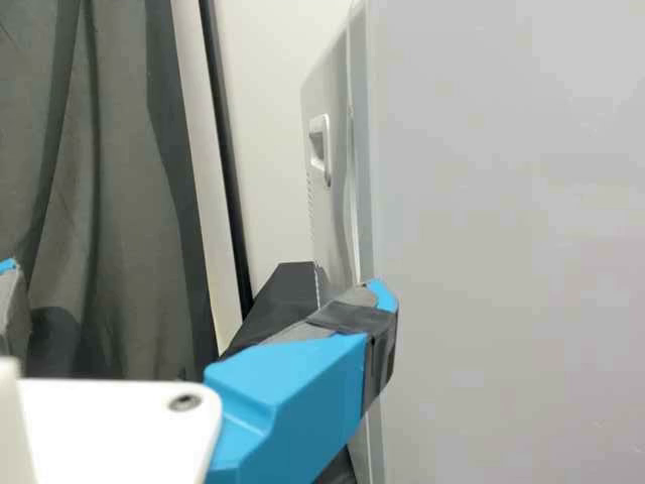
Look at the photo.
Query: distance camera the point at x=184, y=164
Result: 711 millimetres
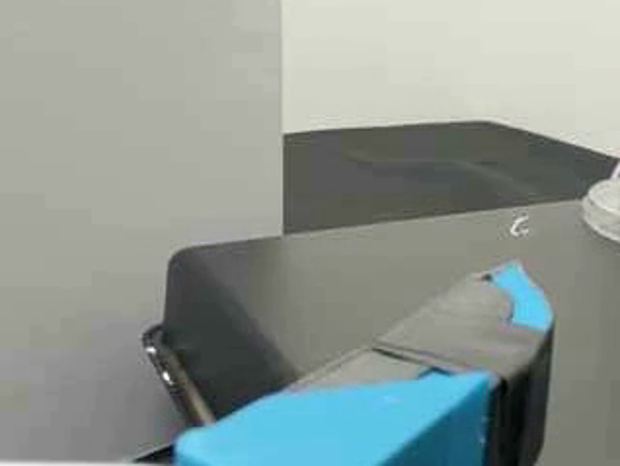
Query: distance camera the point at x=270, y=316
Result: 277 millimetres
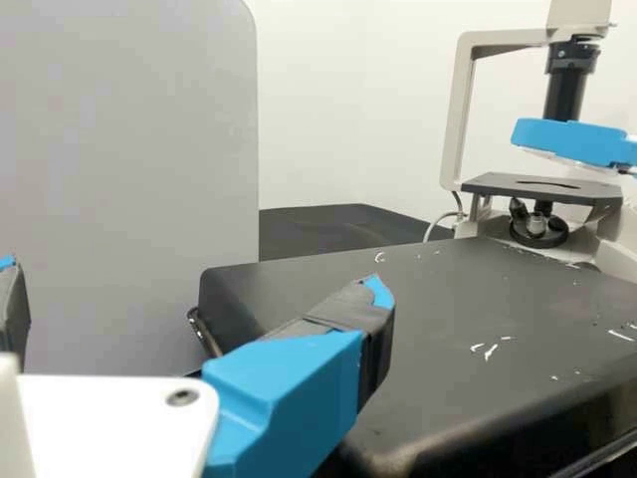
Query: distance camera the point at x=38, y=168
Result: 268 millimetres
